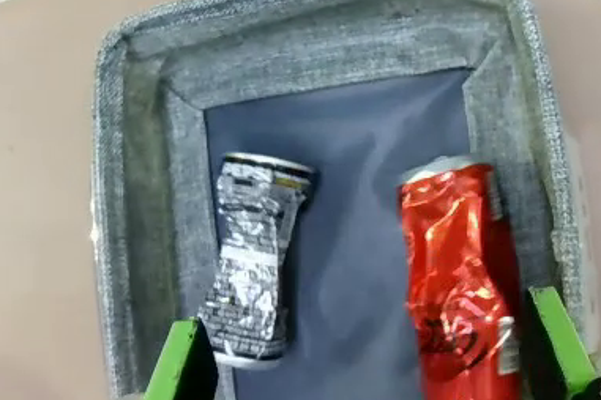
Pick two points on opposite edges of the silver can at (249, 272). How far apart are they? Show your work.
Physical size: about 11.0 cm
Edges: (235, 365), (268, 157)
Size in the image = sqrt((268 - 235)^2 + (365 - 157)^2) = 211 px
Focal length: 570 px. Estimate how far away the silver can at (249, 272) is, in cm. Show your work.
Distance = focal length * physical size / size in the image = 570 * 11.0 / 211 = 29.7 cm
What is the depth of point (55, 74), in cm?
40.4
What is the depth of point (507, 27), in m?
0.262
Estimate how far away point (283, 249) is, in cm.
29.3
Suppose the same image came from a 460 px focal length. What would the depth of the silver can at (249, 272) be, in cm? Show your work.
Distance = focal length * physical size / size in the image = 460 * 11.0 / 211 = 24.0 cm
